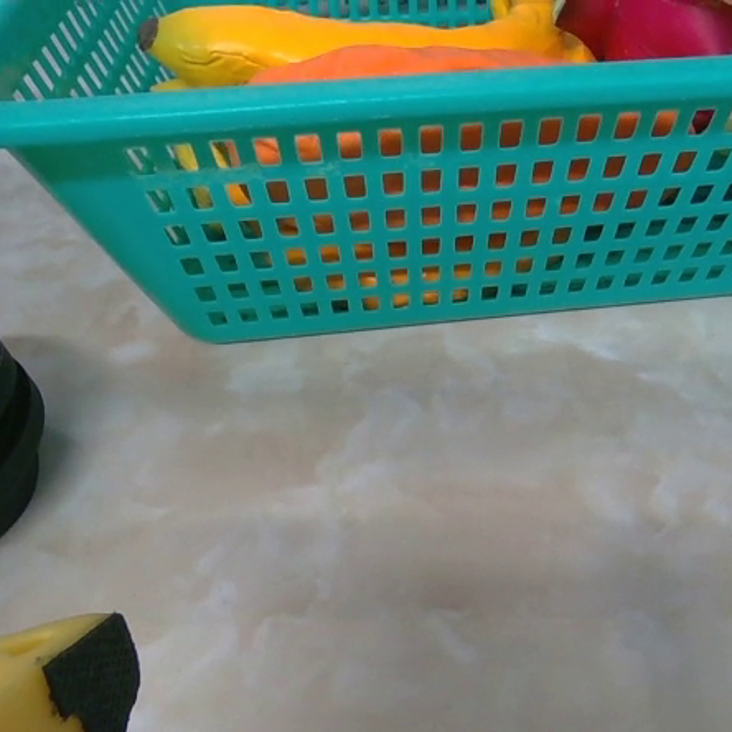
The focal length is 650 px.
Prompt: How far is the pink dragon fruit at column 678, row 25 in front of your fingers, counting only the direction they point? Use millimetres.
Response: 232 mm.

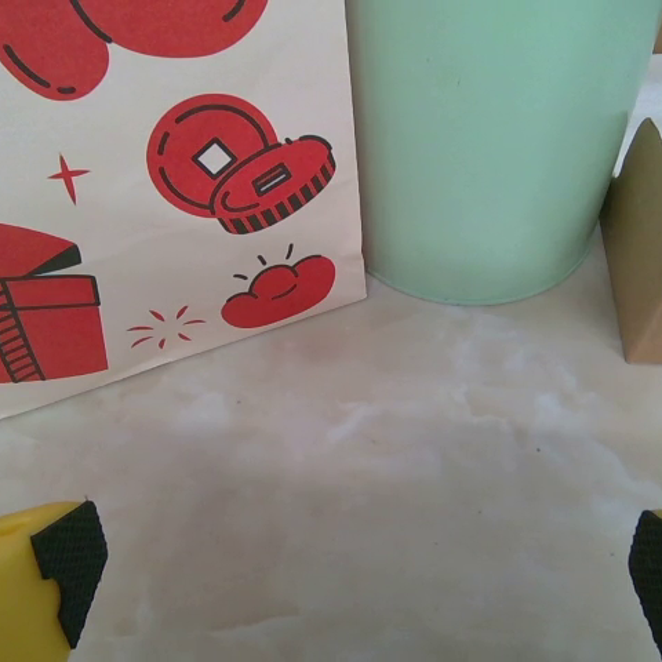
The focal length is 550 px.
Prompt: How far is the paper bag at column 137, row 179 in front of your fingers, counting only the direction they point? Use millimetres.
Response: 73 mm.

